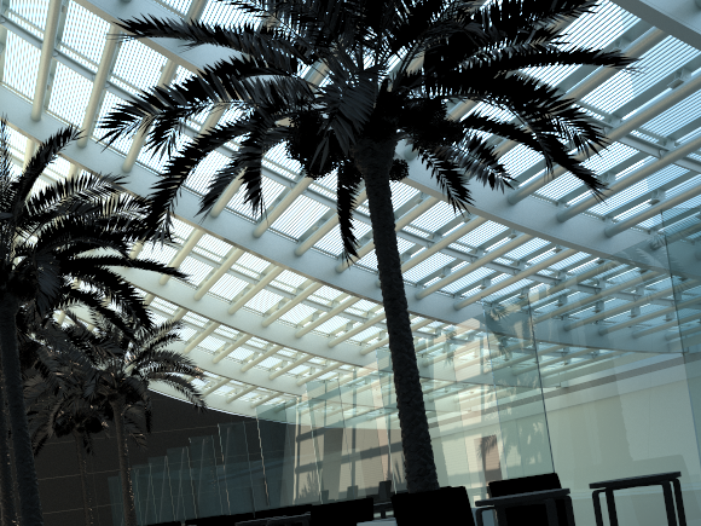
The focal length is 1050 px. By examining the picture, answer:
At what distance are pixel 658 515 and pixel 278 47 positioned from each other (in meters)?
5.50

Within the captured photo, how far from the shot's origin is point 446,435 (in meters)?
12.1

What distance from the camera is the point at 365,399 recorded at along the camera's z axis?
14.5 m

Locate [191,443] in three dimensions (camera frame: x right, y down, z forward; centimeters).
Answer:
(-349, 394, 2301)

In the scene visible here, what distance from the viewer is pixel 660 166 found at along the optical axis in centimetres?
1538

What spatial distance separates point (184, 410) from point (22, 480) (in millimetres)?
25950

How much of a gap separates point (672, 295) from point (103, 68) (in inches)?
494

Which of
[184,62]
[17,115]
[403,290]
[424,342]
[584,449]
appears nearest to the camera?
[584,449]

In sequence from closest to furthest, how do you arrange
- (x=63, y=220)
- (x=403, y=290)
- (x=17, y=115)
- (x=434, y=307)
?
(x=403, y=290)
(x=63, y=220)
(x=17, y=115)
(x=434, y=307)

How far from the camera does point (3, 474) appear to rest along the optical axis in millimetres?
19565

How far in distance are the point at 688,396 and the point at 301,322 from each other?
21.0 m

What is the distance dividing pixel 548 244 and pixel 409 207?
2.76 metres

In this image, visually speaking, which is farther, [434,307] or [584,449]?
[434,307]

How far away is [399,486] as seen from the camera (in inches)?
487

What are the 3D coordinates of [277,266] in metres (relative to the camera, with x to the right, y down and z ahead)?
(-1.62, 0.11, 23.93)

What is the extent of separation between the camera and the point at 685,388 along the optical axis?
808 centimetres

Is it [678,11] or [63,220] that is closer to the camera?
[678,11]

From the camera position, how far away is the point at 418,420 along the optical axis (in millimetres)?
10093

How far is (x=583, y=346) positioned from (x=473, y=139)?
3.58 m

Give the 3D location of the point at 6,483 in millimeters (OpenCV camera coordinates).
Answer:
(-6377, 4078, 19538)

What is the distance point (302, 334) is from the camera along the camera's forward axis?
28266 mm

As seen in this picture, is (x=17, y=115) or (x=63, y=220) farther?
(x=17, y=115)

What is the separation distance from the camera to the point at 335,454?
15.2 m
